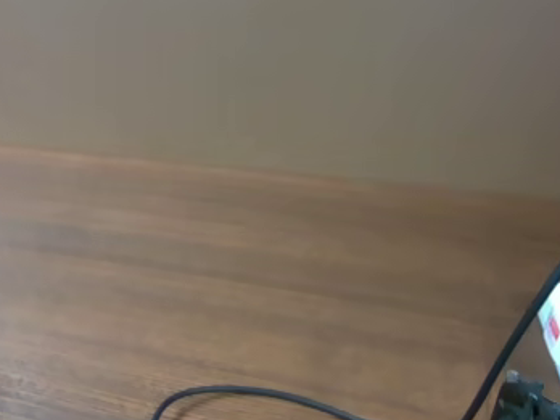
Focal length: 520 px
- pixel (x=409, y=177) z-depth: 61.0 cm
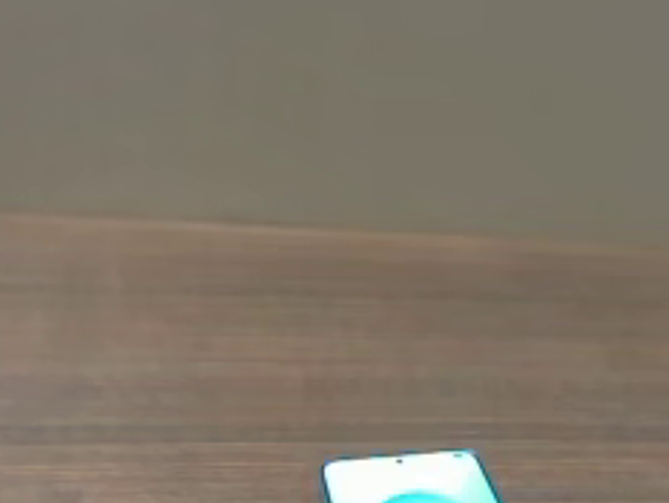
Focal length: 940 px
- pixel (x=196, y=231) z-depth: 59.9 cm
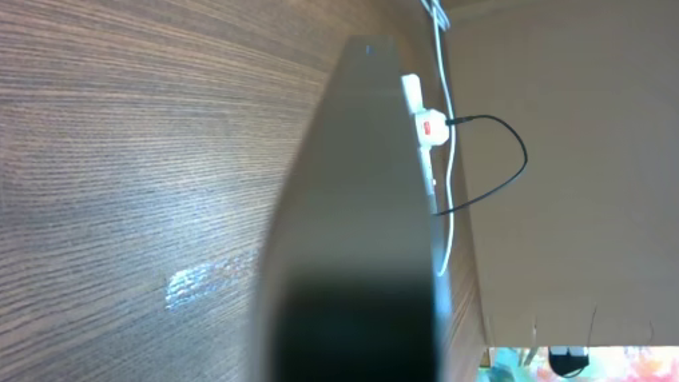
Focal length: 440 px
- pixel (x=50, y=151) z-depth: 19.0 cm
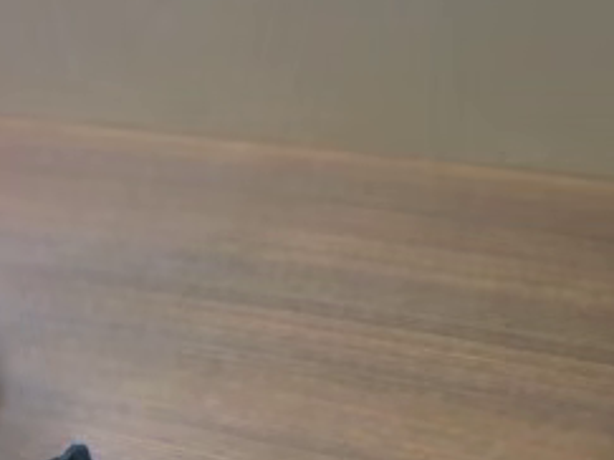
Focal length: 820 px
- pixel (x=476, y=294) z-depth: 46.9 cm
